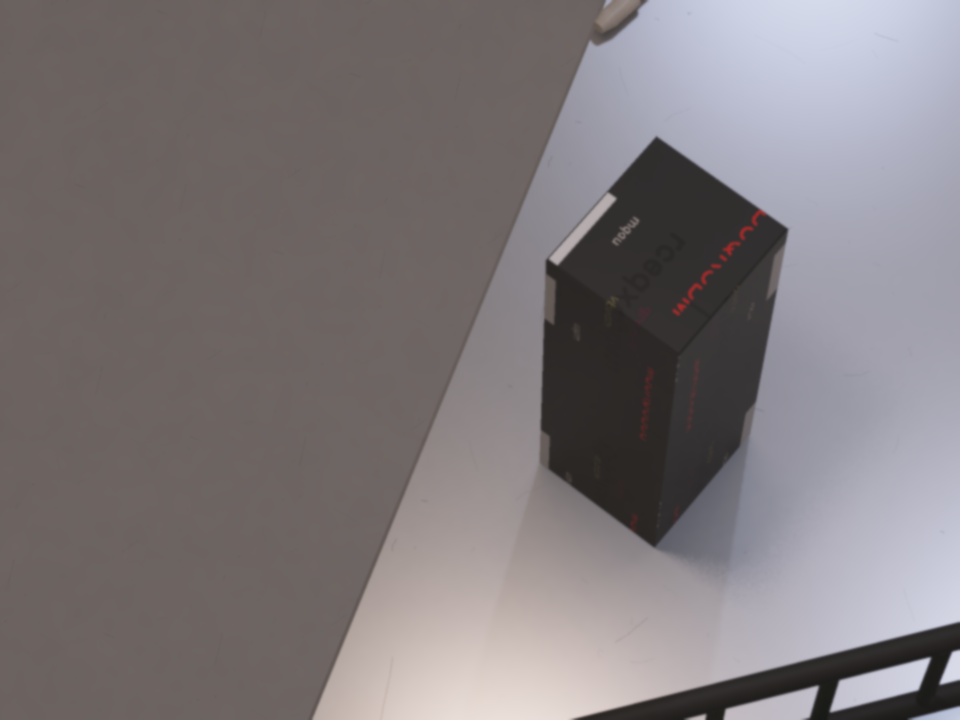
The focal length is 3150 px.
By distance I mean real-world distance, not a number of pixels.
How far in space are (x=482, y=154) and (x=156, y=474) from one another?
1.134 ft

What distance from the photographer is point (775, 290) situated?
1.243 m

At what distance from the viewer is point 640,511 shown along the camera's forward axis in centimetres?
133.4

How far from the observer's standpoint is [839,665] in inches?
48.73

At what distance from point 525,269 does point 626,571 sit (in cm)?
15.0

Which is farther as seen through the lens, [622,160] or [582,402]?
[622,160]

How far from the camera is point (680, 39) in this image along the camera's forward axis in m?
1.461

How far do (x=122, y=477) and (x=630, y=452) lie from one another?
100.6cm

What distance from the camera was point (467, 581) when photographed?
1353mm

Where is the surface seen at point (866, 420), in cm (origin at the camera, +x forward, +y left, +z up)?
(138.3, -16.9, -2.7)

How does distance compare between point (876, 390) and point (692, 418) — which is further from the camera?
point (876, 390)

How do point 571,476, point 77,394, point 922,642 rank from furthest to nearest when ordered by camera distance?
1. point 77,394
2. point 571,476
3. point 922,642

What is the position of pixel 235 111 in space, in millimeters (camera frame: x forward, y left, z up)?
(2363, 183, 186)

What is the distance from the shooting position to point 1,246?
2317 millimetres

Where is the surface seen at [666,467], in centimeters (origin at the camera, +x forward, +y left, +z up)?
(127.7, -7.6, -4.4)

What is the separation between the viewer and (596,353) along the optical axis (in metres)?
1.229

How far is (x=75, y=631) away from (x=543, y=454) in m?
0.900

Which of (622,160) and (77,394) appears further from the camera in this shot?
(77,394)

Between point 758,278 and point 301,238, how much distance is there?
1141mm

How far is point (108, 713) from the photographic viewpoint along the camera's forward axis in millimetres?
2171

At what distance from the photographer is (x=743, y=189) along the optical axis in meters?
1.429

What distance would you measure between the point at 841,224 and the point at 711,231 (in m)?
0.240

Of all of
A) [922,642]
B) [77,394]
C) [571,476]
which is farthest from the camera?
[77,394]
